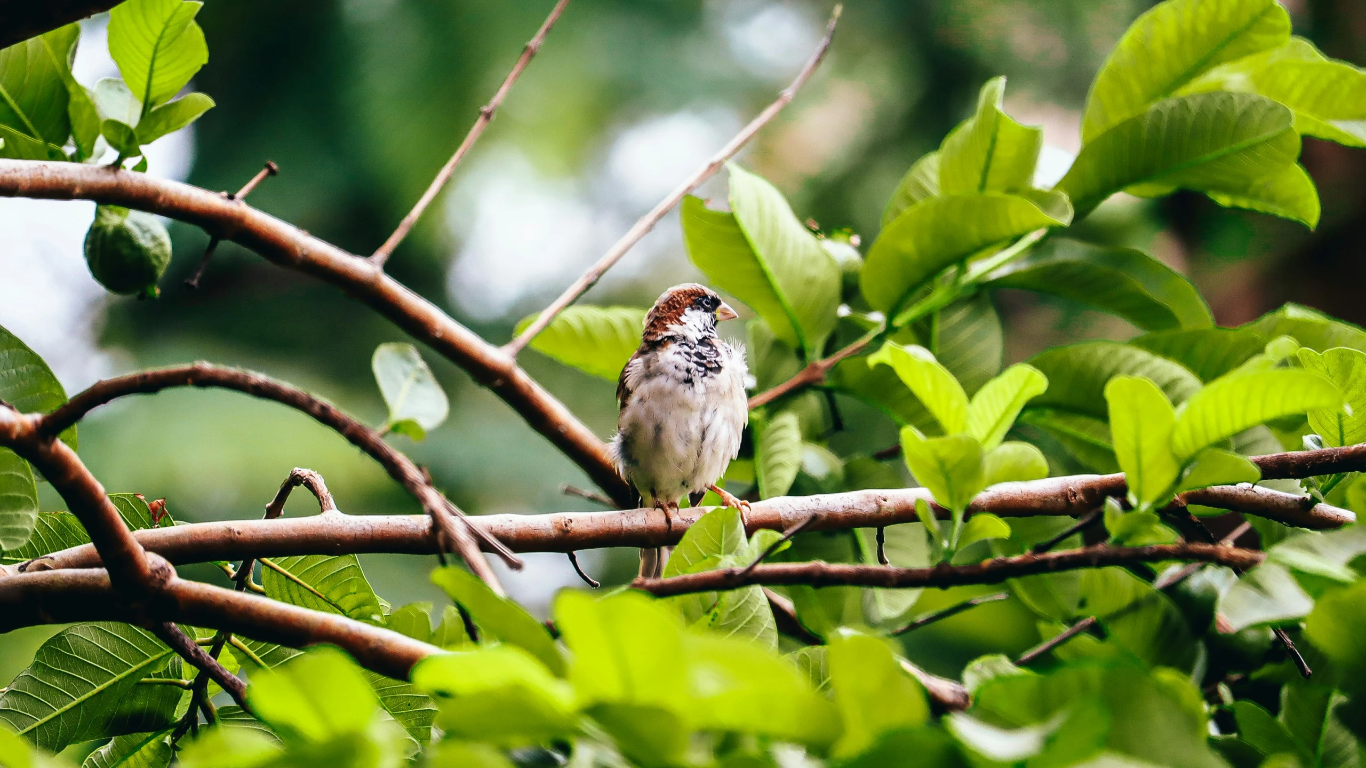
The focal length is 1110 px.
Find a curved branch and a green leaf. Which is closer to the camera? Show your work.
Curved branch: pixel (642, 523), depth ≈ 46.3 cm
Green leaf: pixel (1199, 156), depth ≈ 54.4 cm
Compare the depths: 46.3 < 54.4
Closer: curved branch
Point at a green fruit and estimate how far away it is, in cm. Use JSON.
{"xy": [127, 250], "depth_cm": 49.5}
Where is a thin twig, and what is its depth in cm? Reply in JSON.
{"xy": [217, 239], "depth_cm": 48.4}
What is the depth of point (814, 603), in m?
0.520
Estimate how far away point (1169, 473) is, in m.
0.344
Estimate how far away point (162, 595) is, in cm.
36.9
